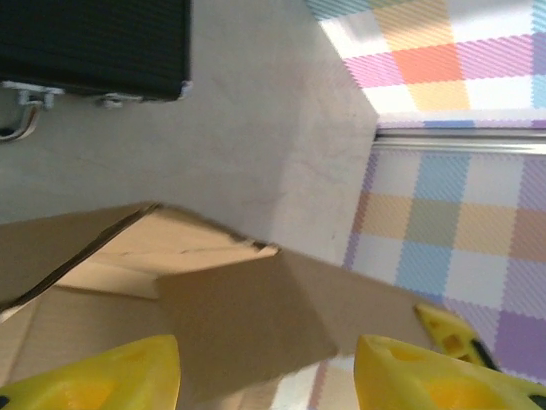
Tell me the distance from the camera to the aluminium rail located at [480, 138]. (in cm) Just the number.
71.5
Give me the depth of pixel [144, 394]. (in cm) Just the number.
6.8
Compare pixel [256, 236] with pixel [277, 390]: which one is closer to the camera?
pixel [256, 236]
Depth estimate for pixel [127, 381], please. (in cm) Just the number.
6.7
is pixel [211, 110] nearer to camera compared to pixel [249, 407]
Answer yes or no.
yes
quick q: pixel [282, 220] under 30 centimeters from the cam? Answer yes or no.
no
